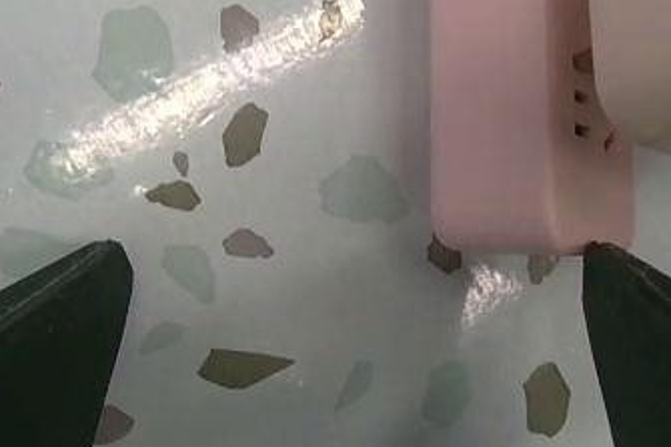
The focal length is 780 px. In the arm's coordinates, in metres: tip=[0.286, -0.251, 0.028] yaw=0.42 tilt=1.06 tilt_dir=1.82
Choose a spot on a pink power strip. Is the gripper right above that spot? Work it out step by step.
Pink power strip: pixel (531, 169)
Spot straight below the gripper: (329, 261)
Gap right in the picture ≈ 0.027 m
Gap up in the picture ≈ 0.015 m
Picture right, in the arm's axes = (cos(yaw), sin(yaw)) = (cos(0.42), sin(0.42)) = (0.913, 0.408)
Picture up, in the arm's axes = (-sin(yaw), cos(yaw)) = (-0.408, 0.913)
Move = gap right * picture right + gap up * picture up = 0.027 * (0.913, 0.408) + 0.015 * (-0.408, 0.913) = (0.019, 0.025) m
New position = tip + move = (0.286, -0.251) + (0.019, 0.025) = (0.305, -0.226) m
Distance to move = sqrt(0.019^2 + 0.025^2) = 0.031 m
Lined up (within 0.02 m)? 0.031 >= 0.02, so no
